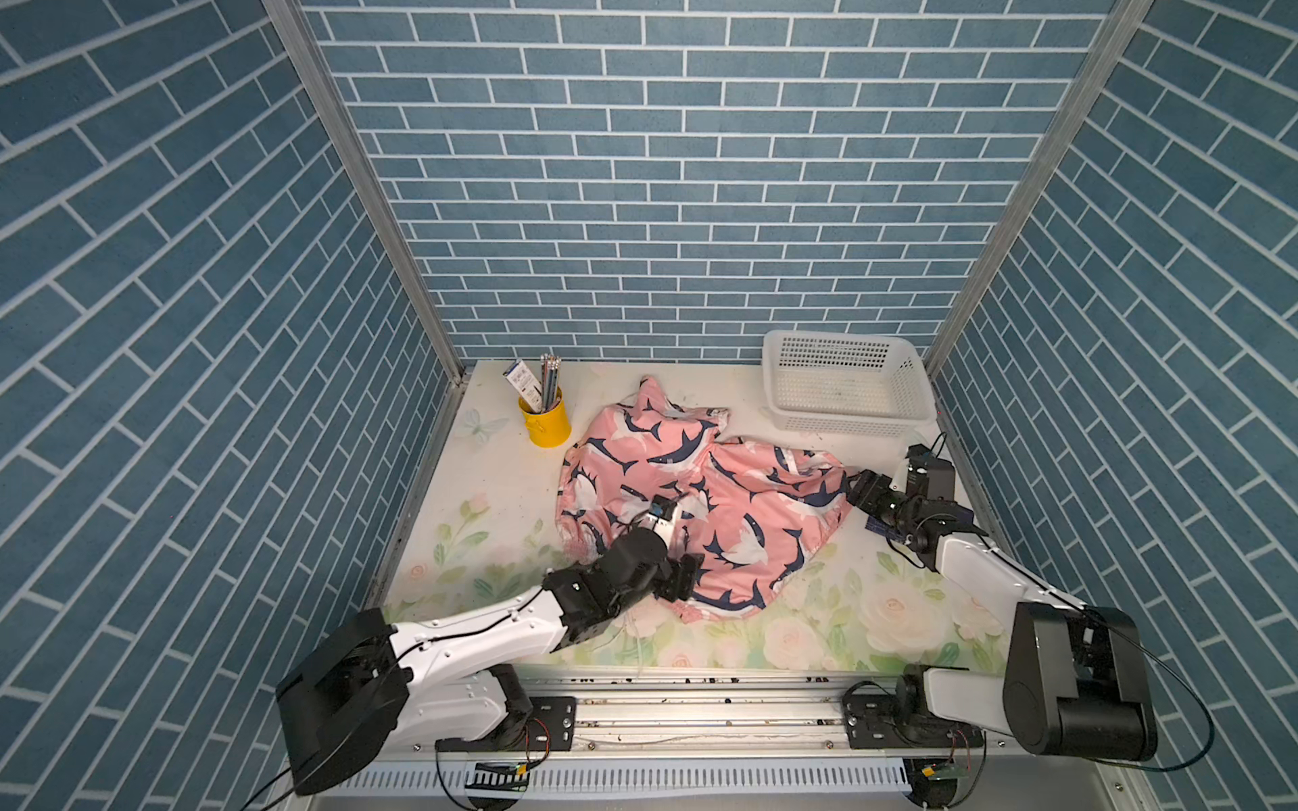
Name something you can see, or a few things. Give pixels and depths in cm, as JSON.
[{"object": "white plastic basket", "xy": [827, 383], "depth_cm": 121.4}, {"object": "pens in cup", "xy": [549, 365], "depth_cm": 99.8}]
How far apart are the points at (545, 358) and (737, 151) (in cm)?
52.5
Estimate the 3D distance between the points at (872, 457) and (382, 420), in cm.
99.7
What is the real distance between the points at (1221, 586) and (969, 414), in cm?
55.6
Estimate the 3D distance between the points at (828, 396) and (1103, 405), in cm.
50.6
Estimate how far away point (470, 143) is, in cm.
85.8
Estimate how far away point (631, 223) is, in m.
0.97
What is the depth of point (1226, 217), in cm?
60.2
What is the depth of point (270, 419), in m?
0.70
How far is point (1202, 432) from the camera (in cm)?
62.5
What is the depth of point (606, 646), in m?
0.83
